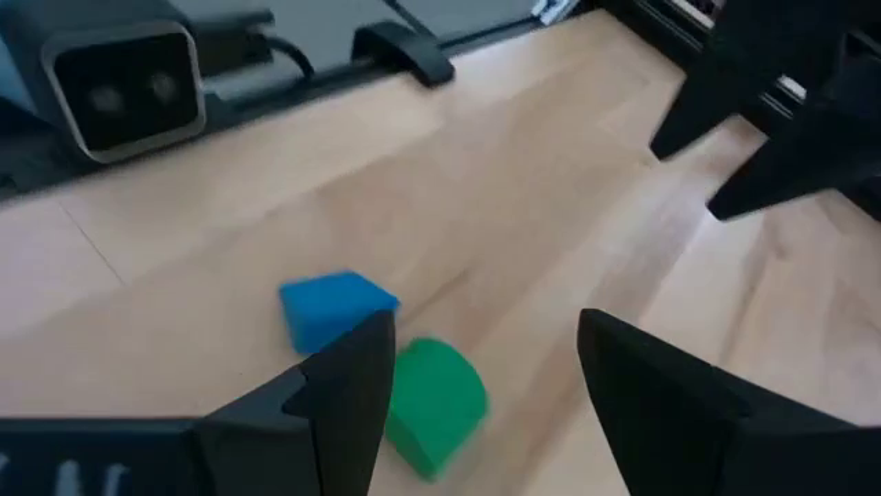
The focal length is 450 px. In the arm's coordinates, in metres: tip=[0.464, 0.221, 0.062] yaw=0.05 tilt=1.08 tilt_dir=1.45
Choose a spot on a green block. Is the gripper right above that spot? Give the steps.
Green block: at (438, 393)
Where the gripper would land: (438, 385)
Gap right in the picture ≈ 0.000 m
Gap up in the picture ≈ -0.002 m
Picture right, in the arm's axes = (cos(yaw), sin(yaw)) = (cos(0.05), sin(0.05)) = (0.999, 0.050)
Picture up, in the arm's axes = (-sin(yaw), cos(yaw)) = (-0.050, 0.999)
Move = gap right × picture right + gap up × picture up = 0.000 × (0.999, 0.050) + (-0.002) × (-0.050, 0.999) = (0.000, -0.002) m
Goal = tip + move = (0.464, 0.221) + (0.000, -0.002) = (0.464, 0.219) m
Length of the move = √(0.000² + (-0.002)²) = 0.002 m
Lined up (within 0.02 m)? 0.002 < 0.02, so yes
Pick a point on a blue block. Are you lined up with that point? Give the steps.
Blue block: at (328, 302)
Where the gripper would land: (438, 385)
Gap right in the picture ≈ -0.037 m
Gap up in the picture ≈ 0.023 m
Picture right, in the arm's axes = (cos(yaw), sin(yaw)) = (cos(0.05), sin(0.05)) = (0.999, 0.050)
Picture up, in the arm's axes = (-sin(yaw), cos(yaw)) = (-0.050, 0.999)
Move = gap right × picture right + gap up × picture up = -0.037 × (0.999, 0.050) + 0.023 × (-0.050, 0.999) = (-0.038, 0.021) m
Goal = tip + move = (0.464, 0.221) + (-0.038, 0.021) = (0.426, 0.242) m
Length of the move = √((-0.038)² + 0.021²) = 0.043 m
Lined up (within 0.02 m)? 0.043 ≥ 0.02, so no
